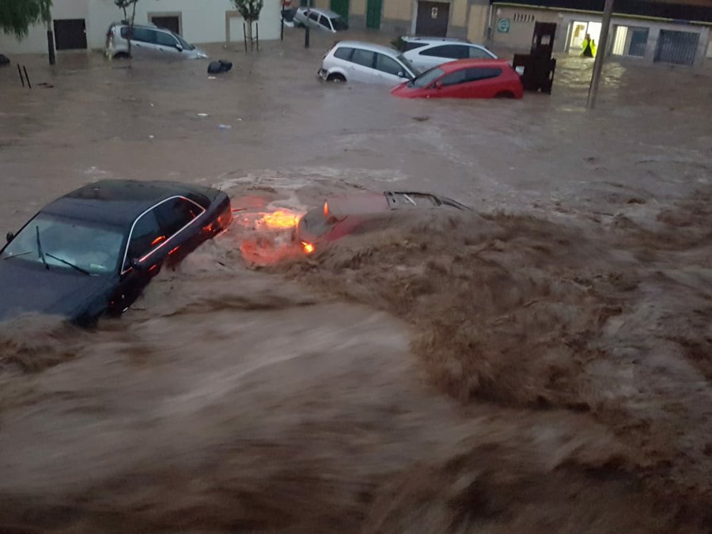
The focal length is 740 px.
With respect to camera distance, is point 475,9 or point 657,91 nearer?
point 657,91

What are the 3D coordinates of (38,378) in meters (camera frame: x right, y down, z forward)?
(-2.53, 0.89, 5.77)

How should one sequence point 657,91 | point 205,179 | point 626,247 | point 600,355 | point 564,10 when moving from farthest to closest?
point 564,10
point 657,91
point 205,179
point 626,247
point 600,355

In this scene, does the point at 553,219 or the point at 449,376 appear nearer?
the point at 449,376

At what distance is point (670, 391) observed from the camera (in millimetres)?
5589

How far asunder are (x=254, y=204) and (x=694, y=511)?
8035mm

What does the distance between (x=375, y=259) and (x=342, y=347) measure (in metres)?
1.91

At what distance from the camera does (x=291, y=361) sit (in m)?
5.98

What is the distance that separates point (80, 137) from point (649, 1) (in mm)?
22962

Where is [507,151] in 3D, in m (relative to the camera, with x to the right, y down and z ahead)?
(3.15, -2.40, 15.51)

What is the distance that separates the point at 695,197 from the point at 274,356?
9628 mm

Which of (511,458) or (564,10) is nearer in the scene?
(511,458)

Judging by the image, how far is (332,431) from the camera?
4853mm

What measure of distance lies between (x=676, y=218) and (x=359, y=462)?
8.85m

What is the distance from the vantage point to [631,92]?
23.4 m

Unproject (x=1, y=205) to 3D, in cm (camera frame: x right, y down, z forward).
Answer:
(-536, -93, 1092)

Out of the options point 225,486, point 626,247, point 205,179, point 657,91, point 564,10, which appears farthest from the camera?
point 564,10

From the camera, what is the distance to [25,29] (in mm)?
22966

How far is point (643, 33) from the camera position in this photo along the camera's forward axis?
29.3 meters

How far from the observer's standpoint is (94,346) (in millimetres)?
6289

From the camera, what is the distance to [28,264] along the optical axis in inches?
278

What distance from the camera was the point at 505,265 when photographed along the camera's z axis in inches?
328

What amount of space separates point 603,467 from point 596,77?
1705 cm
